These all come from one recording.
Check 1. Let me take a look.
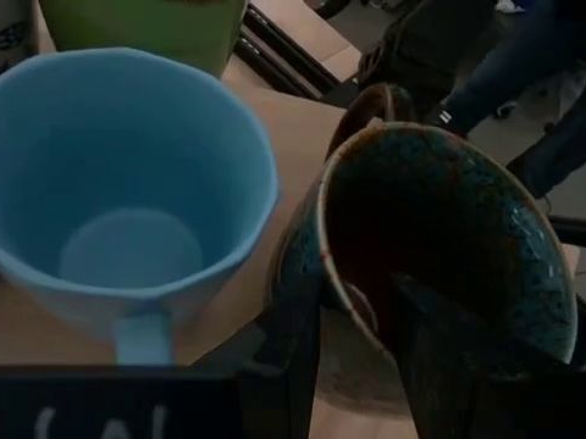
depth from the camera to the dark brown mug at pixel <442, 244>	184 millimetres
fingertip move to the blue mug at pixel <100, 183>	left by 106 millimetres; up by 14 millimetres; forward by 67 millimetres
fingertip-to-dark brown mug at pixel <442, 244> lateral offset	right by 46 millimetres
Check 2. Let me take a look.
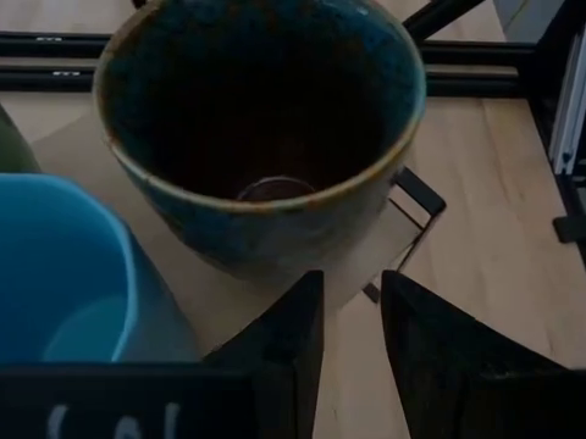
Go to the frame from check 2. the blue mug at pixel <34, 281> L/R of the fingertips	left
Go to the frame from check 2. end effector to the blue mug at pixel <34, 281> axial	39 millimetres
